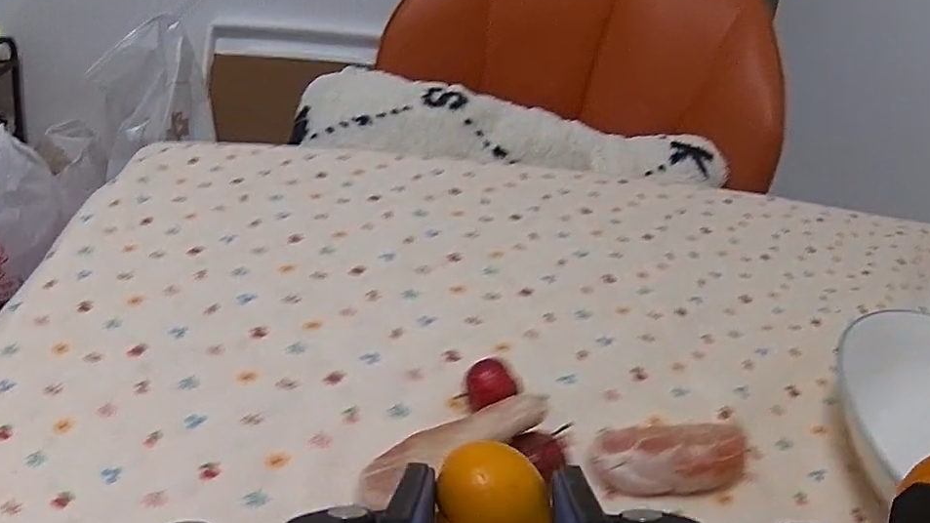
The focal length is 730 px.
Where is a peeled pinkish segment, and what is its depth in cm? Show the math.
Pixel: (638, 458)
Opposite edges: (666, 425), (669, 494)
Size in the image = √((669 − 666)² + (494 − 425)²) = 69 px
Physical size ≈ 2.7 cm
Distance from the camera = focal length × physical size / size in the image = 730 × 2.7 / 69 = 28.6 cm
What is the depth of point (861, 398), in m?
0.324
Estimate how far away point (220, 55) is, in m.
1.480
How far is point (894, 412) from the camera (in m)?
0.337
